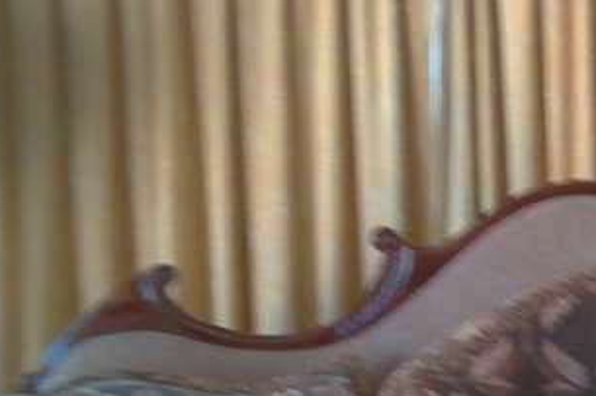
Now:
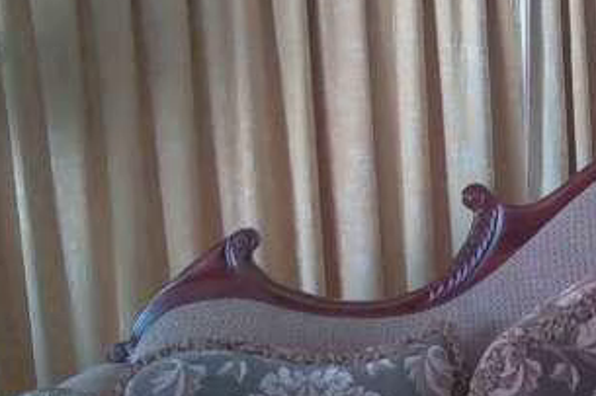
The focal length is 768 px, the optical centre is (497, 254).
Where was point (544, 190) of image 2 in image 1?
[450, 233]
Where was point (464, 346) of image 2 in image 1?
[367, 377]
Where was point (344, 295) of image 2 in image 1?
[257, 329]
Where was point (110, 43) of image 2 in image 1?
[30, 81]
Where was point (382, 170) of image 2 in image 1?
[297, 211]
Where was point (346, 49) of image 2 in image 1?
[266, 96]
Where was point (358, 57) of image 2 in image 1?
[277, 104]
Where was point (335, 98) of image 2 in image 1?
[253, 142]
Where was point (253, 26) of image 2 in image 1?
[175, 71]
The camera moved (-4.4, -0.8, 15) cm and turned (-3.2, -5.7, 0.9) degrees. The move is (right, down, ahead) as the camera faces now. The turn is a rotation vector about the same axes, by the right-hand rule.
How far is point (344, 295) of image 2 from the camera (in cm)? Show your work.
In image 1: (257, 329)
Lens distortion: small
With the camera's turn undone = (257, 329) rotated by (3.2, 5.7, -0.9) degrees = (340, 288)
Parallax in y = 288 - 295 = -7 px, too small to triangulate
Depth by eye ≈ 236.2 cm
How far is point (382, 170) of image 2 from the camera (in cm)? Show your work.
In image 1: (297, 211)
Lens distortion: small
With the camera's turn undone = (297, 211) rotated by (3.2, 5.7, -0.9) degrees = (375, 172)
Parallax in x = 375 - 382 = -7 px, too small to triangulate
Depth by eye ≈ 232.3 cm
